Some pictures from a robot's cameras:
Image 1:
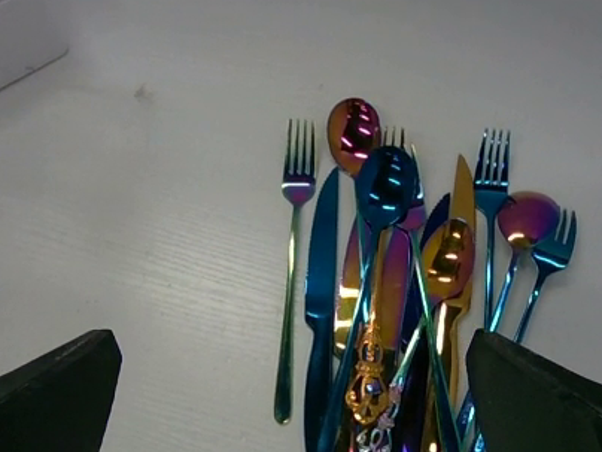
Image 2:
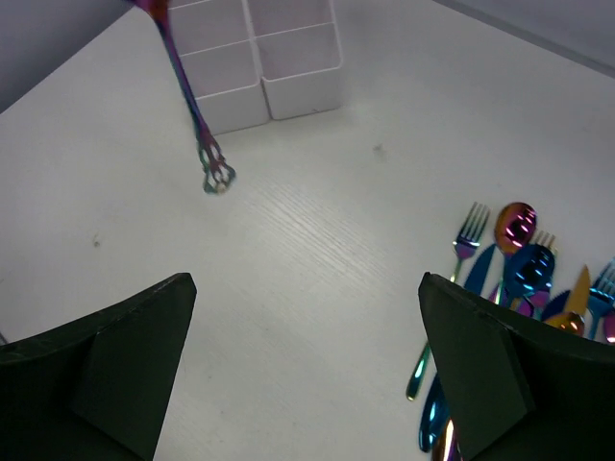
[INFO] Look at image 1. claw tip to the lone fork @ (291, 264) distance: 25.2 centimetres.
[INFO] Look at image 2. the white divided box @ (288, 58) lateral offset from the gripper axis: Left 2.1 centimetres.
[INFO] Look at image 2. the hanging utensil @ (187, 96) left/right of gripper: Left.
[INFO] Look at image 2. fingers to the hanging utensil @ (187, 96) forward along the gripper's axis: 32.0 centimetres.
